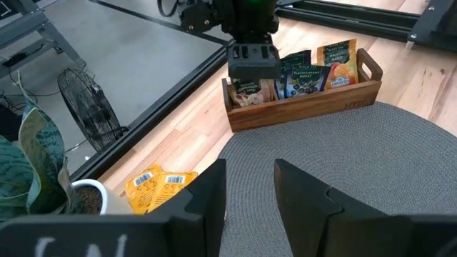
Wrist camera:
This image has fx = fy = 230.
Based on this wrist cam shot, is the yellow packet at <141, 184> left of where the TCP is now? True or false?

True.

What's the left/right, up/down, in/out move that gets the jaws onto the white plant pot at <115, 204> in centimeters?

About 16.5 cm left, 14.3 cm down and 15.9 cm forward.

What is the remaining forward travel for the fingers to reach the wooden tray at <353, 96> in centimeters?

Roughly 26.9 cm.

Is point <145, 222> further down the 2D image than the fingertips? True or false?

True.

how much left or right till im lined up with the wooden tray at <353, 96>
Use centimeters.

Best guess: 18.6 cm right.

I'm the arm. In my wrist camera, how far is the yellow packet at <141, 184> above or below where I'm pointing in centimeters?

Roughly 15.0 cm down.

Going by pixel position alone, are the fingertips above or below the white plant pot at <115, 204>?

In the picture, the fingertips are above the white plant pot at <115, 204>.

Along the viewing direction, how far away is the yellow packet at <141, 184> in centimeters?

Its depth is about 36.6 cm.

